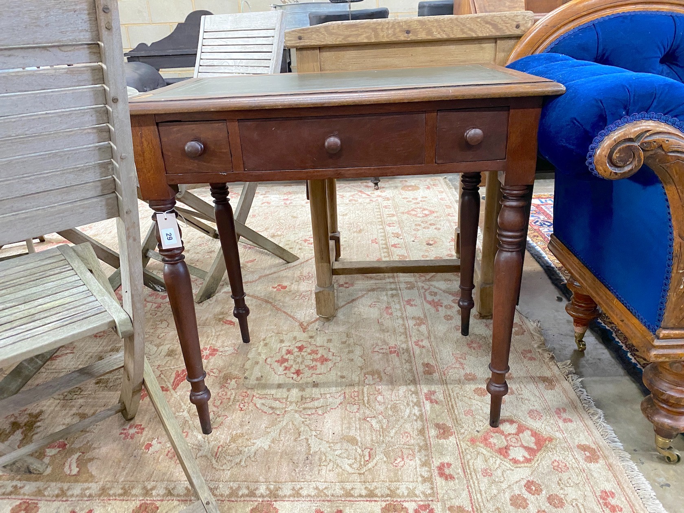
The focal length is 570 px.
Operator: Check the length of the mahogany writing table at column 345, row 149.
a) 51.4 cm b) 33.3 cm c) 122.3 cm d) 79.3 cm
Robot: d
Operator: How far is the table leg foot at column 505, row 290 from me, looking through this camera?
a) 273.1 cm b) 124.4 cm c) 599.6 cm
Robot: b
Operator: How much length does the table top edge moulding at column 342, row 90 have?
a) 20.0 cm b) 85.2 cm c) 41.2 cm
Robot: b
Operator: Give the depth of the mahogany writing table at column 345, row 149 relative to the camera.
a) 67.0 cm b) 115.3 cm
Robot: b
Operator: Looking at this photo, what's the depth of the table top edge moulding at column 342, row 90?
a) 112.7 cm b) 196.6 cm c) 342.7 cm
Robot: a
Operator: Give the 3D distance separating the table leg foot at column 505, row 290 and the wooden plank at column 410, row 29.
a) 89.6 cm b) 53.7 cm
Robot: a
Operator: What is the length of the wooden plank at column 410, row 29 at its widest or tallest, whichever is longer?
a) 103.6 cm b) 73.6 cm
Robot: b
